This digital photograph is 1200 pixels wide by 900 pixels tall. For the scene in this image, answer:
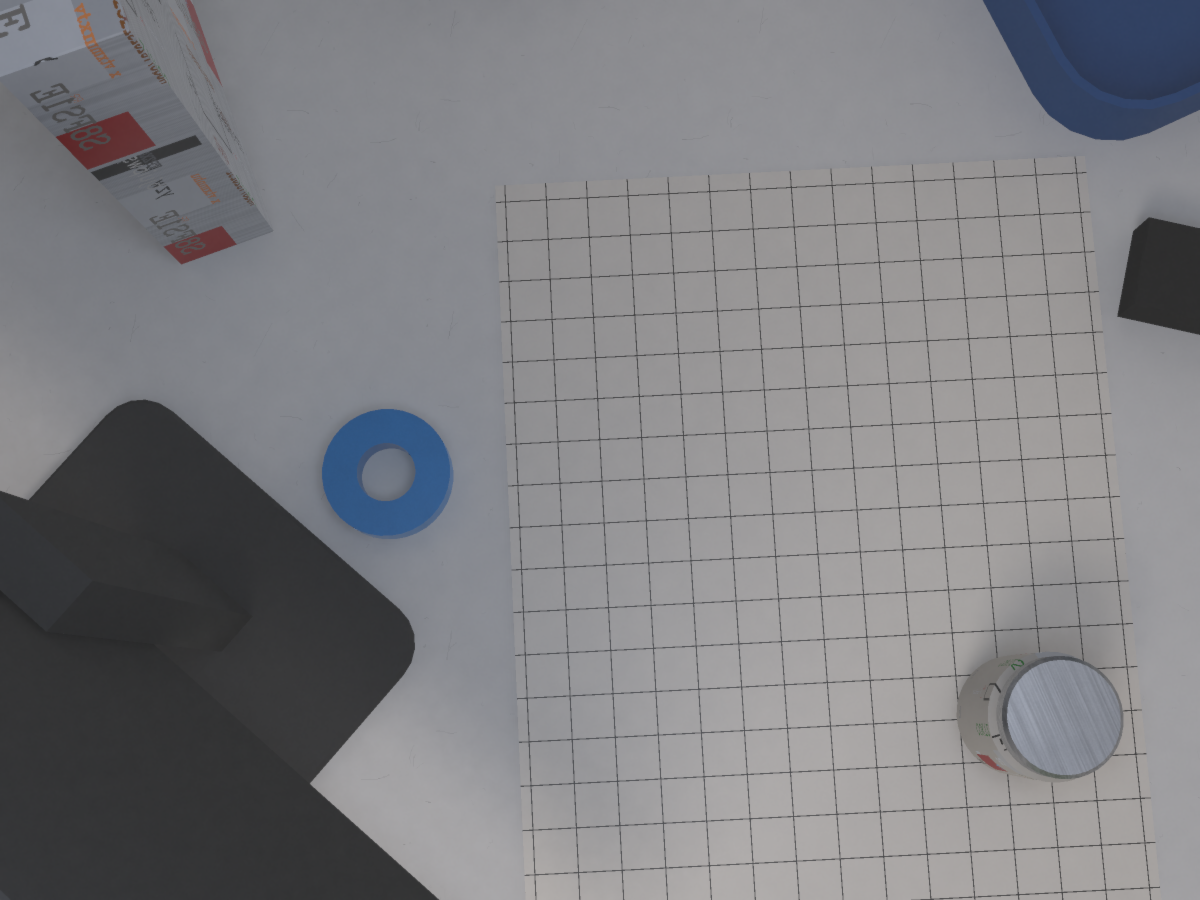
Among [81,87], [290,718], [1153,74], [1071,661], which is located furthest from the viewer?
[1153,74]

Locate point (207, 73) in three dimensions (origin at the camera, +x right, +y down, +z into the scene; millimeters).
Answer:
(-214, -205, 858)

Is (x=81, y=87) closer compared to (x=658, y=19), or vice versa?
(x=81, y=87)

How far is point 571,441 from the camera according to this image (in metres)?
0.879

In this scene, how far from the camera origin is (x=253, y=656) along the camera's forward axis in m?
0.853

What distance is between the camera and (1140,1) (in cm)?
91.6

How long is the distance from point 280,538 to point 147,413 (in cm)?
10.3

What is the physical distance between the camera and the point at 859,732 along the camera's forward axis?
0.854 meters

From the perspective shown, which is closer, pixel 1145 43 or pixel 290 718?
pixel 290 718

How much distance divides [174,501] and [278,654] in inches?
4.04

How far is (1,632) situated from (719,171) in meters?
0.505

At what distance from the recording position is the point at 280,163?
906mm

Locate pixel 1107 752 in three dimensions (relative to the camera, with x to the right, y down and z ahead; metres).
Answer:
(0.244, 0.145, 0.757)

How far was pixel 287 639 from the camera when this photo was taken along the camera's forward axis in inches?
33.62

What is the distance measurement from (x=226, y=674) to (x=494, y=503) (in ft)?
0.563

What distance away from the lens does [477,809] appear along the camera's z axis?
850 mm

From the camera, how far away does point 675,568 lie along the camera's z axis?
34.17 inches
